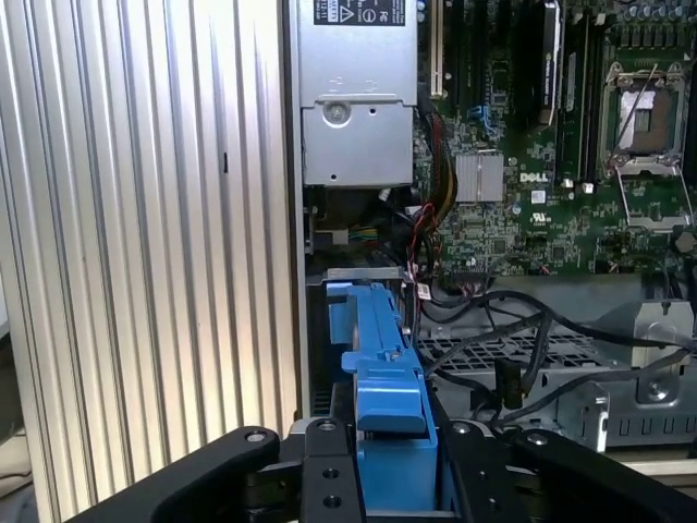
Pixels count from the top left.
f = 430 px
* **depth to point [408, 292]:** 13.9 inches.
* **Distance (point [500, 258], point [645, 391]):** 6.3 inches.
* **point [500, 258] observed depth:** 16.5 inches.
